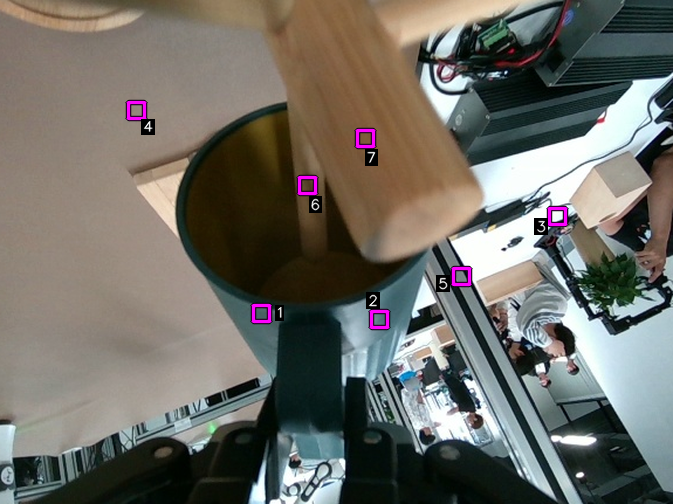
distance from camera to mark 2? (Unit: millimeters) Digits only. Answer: 137
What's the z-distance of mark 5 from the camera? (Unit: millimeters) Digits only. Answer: 571
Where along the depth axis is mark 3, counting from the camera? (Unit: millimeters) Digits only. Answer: 1359
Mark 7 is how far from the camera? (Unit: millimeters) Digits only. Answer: 78
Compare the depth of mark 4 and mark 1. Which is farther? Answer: mark 4
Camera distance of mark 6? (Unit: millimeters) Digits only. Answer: 143
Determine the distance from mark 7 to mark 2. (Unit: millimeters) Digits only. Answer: 72
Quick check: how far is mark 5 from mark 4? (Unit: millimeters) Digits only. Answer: 407
